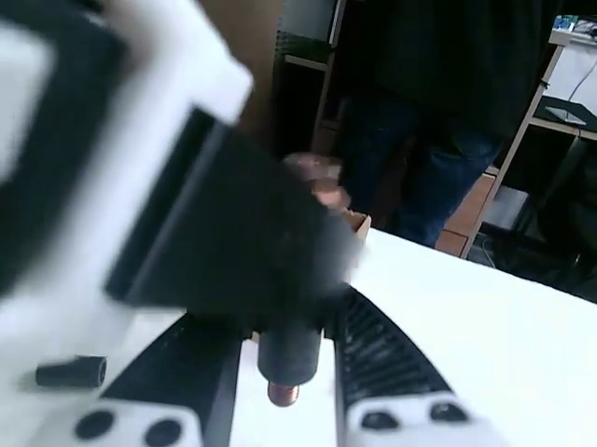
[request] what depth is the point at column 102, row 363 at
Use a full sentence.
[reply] Looking through the camera, the point at column 102, row 363 is about 0.260 metres away.
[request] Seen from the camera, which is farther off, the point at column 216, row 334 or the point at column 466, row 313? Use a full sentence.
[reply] Of the point at column 216, row 334 and the point at column 466, row 313, the one farther from the camera is the point at column 466, row 313.
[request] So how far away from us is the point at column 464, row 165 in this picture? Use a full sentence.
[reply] From the lens, the point at column 464, row 165 is about 0.985 metres away.
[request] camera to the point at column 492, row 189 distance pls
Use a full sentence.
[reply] The point at column 492, row 189 lies at roughly 1.288 metres from the camera.
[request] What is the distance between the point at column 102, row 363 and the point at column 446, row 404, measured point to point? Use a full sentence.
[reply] The real-world distance between the point at column 102, row 363 and the point at column 446, row 404 is approximately 0.241 metres.
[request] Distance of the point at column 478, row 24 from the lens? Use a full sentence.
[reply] From the look of it, the point at column 478, row 24 is 0.836 metres from the camera.
